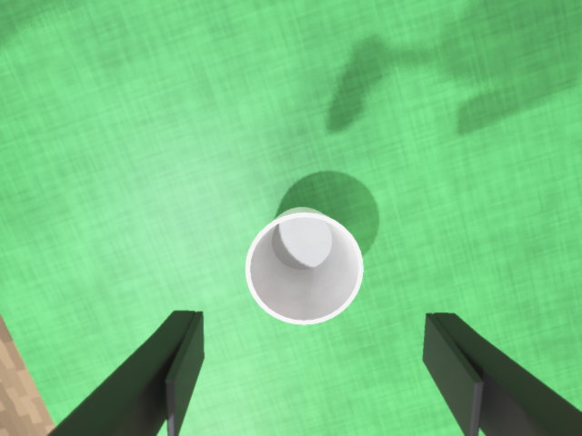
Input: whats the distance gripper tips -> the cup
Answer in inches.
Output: 9.4 inches
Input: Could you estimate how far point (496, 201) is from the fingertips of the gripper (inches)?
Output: 11.1 inches
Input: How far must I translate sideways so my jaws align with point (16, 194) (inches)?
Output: 8.7 inches left
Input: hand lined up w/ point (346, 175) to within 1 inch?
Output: no
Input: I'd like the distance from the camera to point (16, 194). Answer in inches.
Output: 15.1 inches
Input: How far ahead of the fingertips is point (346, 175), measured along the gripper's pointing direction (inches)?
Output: 9.2 inches
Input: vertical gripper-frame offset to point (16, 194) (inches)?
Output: 0.3 inches up
